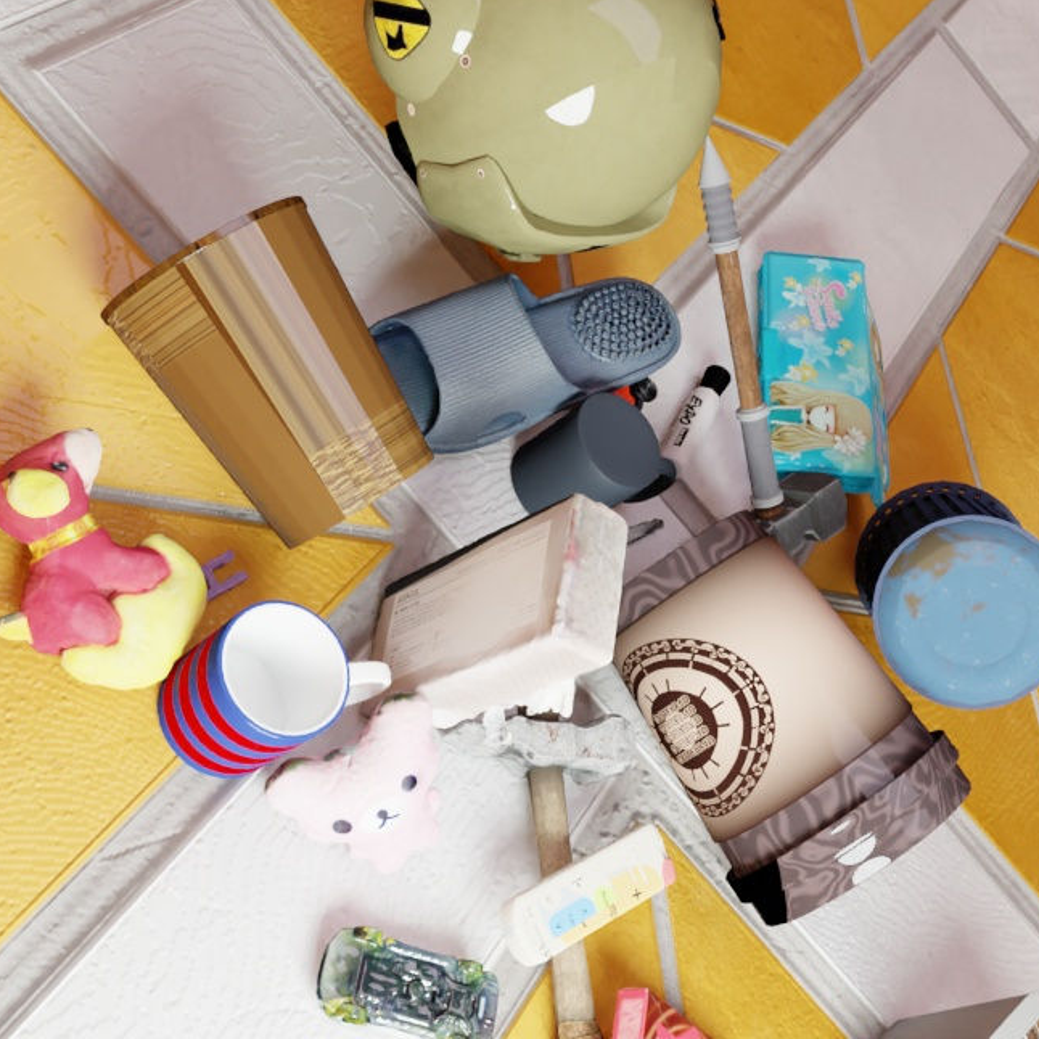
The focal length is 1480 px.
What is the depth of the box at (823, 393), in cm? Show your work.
Edges: (819, 255), (847, 493)
Real span ≈ 20.2 cm
Apparent span = √((847 - 819)² + (493 - 255)²) = 240 px
Depth = focal length · real span / apparent span = 1480 · 20.2 / 240 = 124.6 cm
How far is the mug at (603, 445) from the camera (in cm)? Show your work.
Edges: (521, 504), (652, 426)
Real span ≈ 10.5 cm
Apparent span = √((652 - 521)² + (504 - 426)²) = 152 px
Depth = focal length · real span / apparent span = 1480 · 10.5 / 152 = 102.2 cm
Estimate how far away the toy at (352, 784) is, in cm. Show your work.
Edges: (271, 808), (431, 709)
Real span ≈ 10.4 cm
Apparent span = √((431 - 271)² + (808 - 709)²) = 188 px
Depth = focal length · real span / apparent span = 1480 · 10.4 / 188 = 81.9 cm
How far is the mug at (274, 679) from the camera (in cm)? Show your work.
Edges: (170, 748), (334, 633)
Real span ≈ 10.8 cm
Apparent span = √((334 - 170)² + (748 - 633)²) = 200 px
Depth = focal length · real span / apparent span = 1480 · 10.8 / 200 = 79.9 cm
